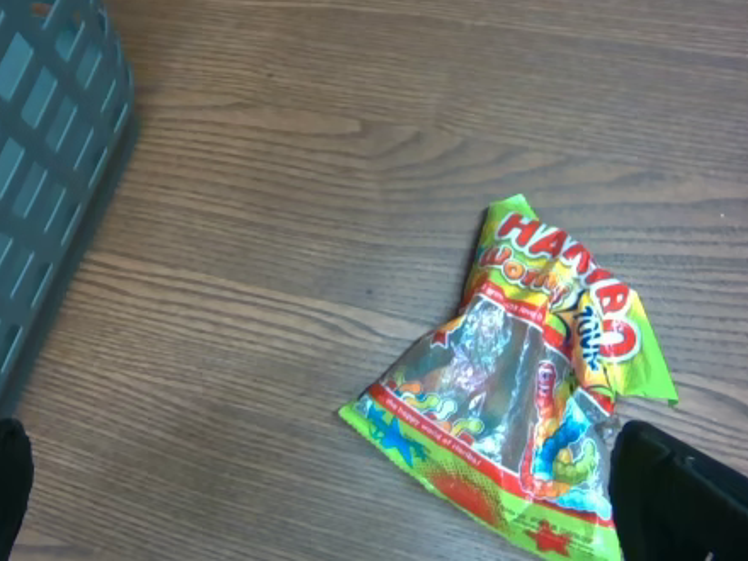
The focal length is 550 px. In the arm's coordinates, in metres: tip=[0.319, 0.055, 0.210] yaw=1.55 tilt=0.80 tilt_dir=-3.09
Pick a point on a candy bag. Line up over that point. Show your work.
Candy bag: pixel (487, 410)
Spot straight below the gripper: (341, 451)
Offset right in the picture ≈ 0.072 m
Offset up in the picture ≈ 0.018 m
Picture right, in the arm's axes = (cos(yaw), sin(yaw)) = (cos(1.55), sin(1.55)) = (0.021, 1.000)
Picture up, in the arm's axes = (-sin(yaw), cos(yaw)) = (-1.000, 0.021)
Move = offset right × picture right + offset up × picture up = 0.072 × (0.021, 1.000) + 0.018 × (-1.000, 0.021) = (-0.016, 0.072) m
Target = tip + move = (0.319, 0.055) + (-0.016, 0.072) = (0.303, 0.127) m
Distance to move = √((-0.016)² + 0.072²) = 0.074 m
Lined up before the move (within 0.02 m)? 0.074 ≥ 0.02, so no
